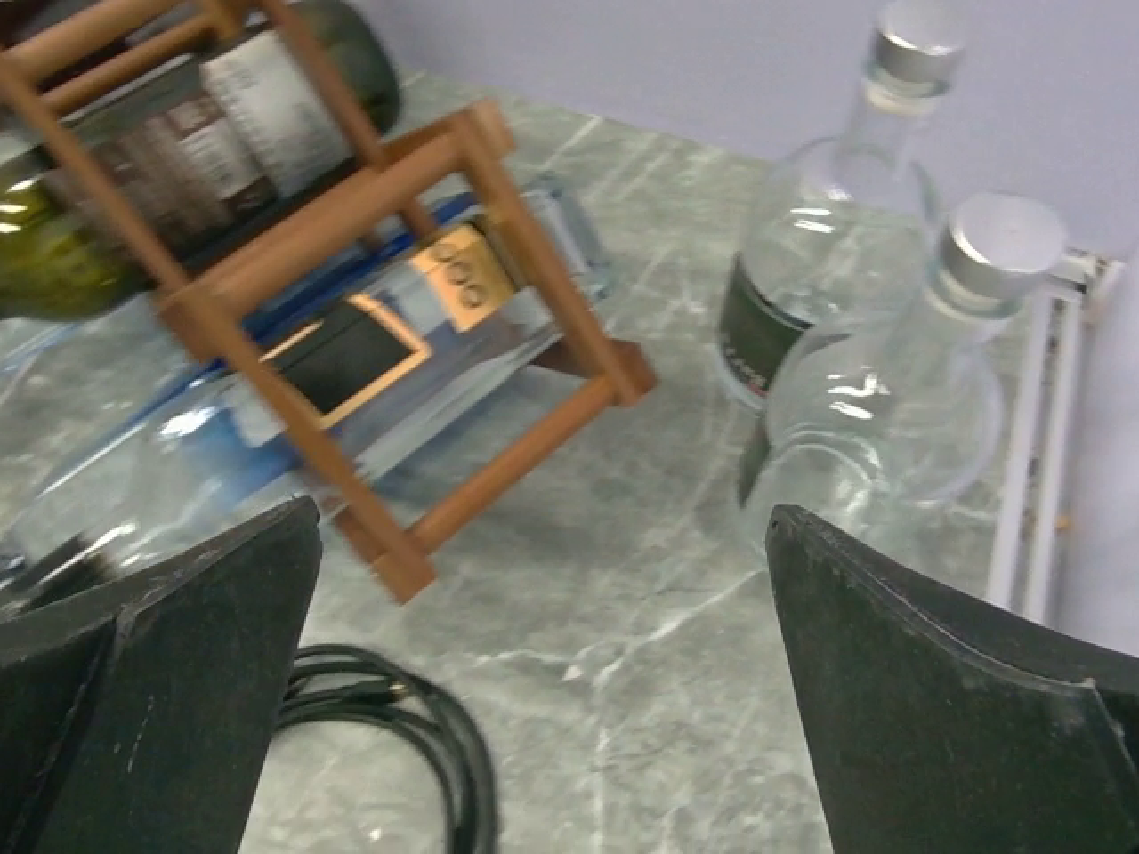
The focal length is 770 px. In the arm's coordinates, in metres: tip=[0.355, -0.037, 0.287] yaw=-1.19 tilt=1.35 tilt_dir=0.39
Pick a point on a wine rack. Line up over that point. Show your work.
Wine rack: at (201, 303)
Spot straight below the gripper: (573, 708)
Offset right in the picture ≈ -0.107 m
Offset up in the picture ≈ 0.086 m
Picture right, in the arm's axes = (cos(yaw), sin(yaw)) = (cos(-1.19), sin(-1.19)) = (0.372, -0.928)
Picture up, in the arm's axes = (-sin(yaw), cos(yaw)) = (0.928, 0.372)
Move = offset right · picture right + offset up · picture up = -0.107 · (0.372, -0.928) + 0.086 · (0.928, 0.372) = (0.040, 0.131) m
New position = tip + move = (0.355, -0.037) + (0.040, 0.131) = (0.395, 0.094) m
Distance to move = √(0.040² + 0.131²) = 0.137 m
Lined up before moving (within 0.02 m)? 0.137 ≥ 0.02, so no
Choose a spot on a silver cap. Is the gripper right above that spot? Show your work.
Silver cap: at (908, 61)
Spot straight below the gripper: (573, 708)
Offset right in the picture ≈ 0.123 m
Offset up in the picture ≈ 0.190 m
Picture right, in the arm's axes = (cos(yaw), sin(yaw)) = (cos(-1.19), sin(-1.19)) = (0.372, -0.928)
Picture up, in the arm's axes = (-sin(yaw), cos(yaw)) = (0.928, 0.372)
Move = offset right · picture right + offset up · picture up = 0.123 · (0.372, -0.928) + 0.190 · (0.928, 0.372) = (0.222, -0.043) m
New position = tip + move = (0.355, -0.037) + (0.222, -0.043) = (0.577, -0.080) m
Distance to move = √(0.222² + (-0.043)²) = 0.226 m
Lined up (within 0.02 m)? 0.226 ≥ 0.02, so no
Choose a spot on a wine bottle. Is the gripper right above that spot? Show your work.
Wine bottle: at (218, 143)
Spot straight below the gripper: (573, 708)
Offset right in the picture ≈ -0.157 m
Offset up in the picture ≈ 0.218 m
Picture right, in the arm's axes = (cos(yaw), sin(yaw)) = (cos(-1.19), sin(-1.19)) = (0.372, -0.928)
Picture up, in the arm's axes = (-sin(yaw), cos(yaw)) = (0.928, 0.372)
Move = offset right · picture right + offset up · picture up = -0.157 · (0.372, -0.928) + 0.218 · (0.928, 0.372) = (0.144, 0.227) m
New position = tip + move = (0.355, -0.037) + (0.144, 0.227) = (0.499, 0.190) m
Distance to move = √(0.144² + 0.227²) = 0.269 m
Lined up (within 0.02 m)? 0.269 ≥ 0.02, so no
